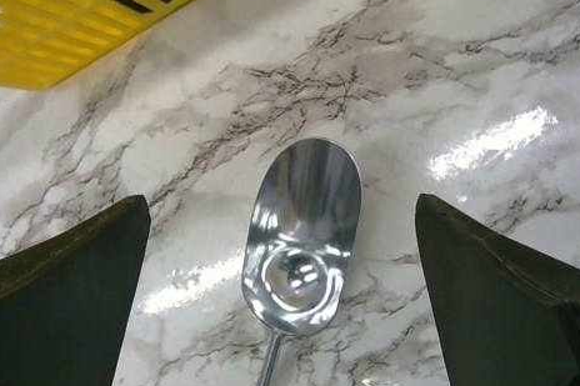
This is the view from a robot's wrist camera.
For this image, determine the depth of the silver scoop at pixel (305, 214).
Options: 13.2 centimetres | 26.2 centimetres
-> 26.2 centimetres
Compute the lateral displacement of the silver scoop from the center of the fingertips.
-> right by 1.0 centimetres
